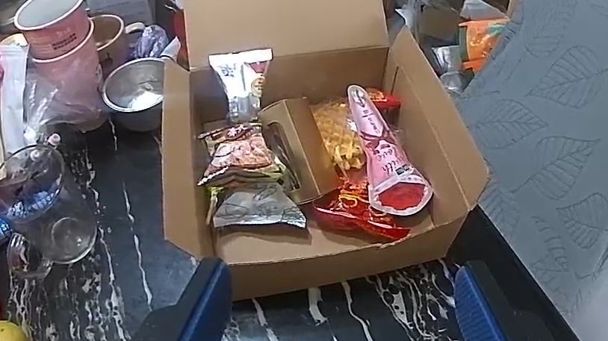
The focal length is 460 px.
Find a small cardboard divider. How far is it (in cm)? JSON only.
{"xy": [292, 138], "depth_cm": 43.4}
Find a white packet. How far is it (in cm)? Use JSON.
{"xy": [237, 80], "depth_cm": 47.0}
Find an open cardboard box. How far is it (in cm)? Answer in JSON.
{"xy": [340, 262], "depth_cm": 37.5}
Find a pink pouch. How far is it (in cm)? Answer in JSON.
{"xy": [391, 157], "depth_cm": 46.2}
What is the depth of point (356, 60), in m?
0.525
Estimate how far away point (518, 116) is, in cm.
72.3
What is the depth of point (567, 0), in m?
0.629
